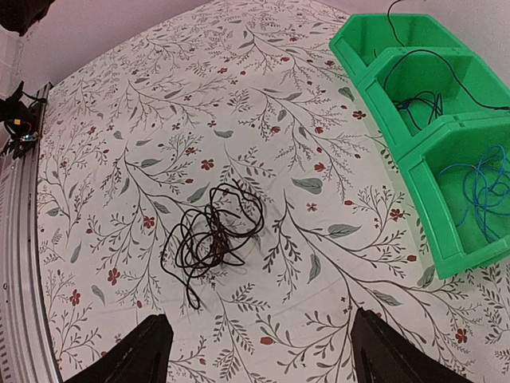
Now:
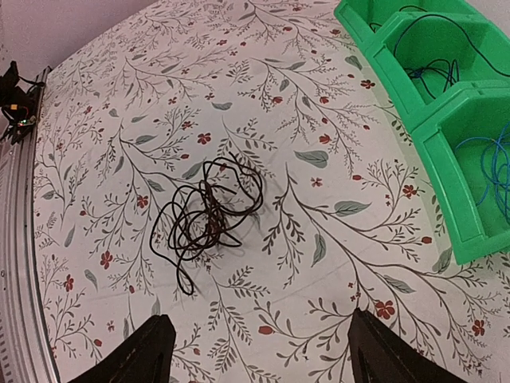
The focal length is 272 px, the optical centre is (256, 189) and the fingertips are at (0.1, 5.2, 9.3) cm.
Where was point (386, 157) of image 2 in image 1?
[375, 184]
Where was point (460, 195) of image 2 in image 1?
[442, 218]
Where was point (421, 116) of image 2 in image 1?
[407, 147]
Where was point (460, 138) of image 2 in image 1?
[443, 165]
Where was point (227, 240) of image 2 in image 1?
[230, 259]
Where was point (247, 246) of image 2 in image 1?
[249, 265]
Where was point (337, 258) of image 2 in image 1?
[331, 276]
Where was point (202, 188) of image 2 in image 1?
[207, 212]
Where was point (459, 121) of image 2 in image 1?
[442, 151]
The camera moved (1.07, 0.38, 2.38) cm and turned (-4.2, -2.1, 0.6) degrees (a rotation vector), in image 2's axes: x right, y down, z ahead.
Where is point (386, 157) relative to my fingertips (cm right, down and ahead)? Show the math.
Match in image 1: (375, 184)
Lens distortion: too large to triangulate
Depth by eye ≈ 23.9 cm
Right of the camera ≈ 12.4 cm
Down from the camera ≈ -3.1 cm
From the fingertips = (right, down, depth) − fingertips = (12.4, -3.1, 23.9) − (0.1, 5.2, 9.3) = (12.3, -8.3, 14.6) cm
If I closed now, would that point be between the fingertips? no
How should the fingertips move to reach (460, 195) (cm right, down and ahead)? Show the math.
Match in image 1: (442, 218)
Lens distortion: too large to triangulate
Depth by eye ≈ 16.6 cm
Right of the camera ≈ 15.5 cm
Down from the camera ≈ 0.5 cm
From the fingertips = (right, down, depth) − fingertips = (15.5, 0.5, 16.6) − (0.1, 5.2, 9.3) = (15.4, -4.7, 7.3) cm
If I closed now, would that point be between the fingertips? no
